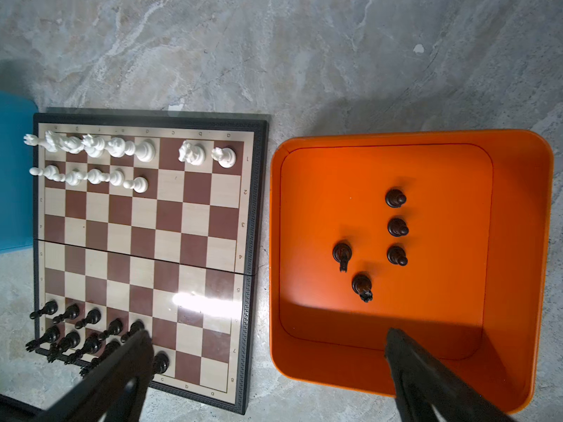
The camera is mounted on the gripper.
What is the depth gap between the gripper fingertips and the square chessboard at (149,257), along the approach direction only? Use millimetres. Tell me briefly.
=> 152 mm along the approach axis.
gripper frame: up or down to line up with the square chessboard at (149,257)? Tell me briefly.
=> Move down.
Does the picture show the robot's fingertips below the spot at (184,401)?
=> No.
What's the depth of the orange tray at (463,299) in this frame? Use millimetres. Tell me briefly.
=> Somewhere near 212 mm.
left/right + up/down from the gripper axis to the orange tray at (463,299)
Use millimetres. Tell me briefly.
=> Shift 176 mm right and 76 mm down.
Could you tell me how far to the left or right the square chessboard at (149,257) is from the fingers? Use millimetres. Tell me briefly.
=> About 129 mm left, I think.
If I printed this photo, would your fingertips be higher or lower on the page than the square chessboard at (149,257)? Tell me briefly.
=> In the photo, the fingertips appear lower than the square chessboard at (149,257).
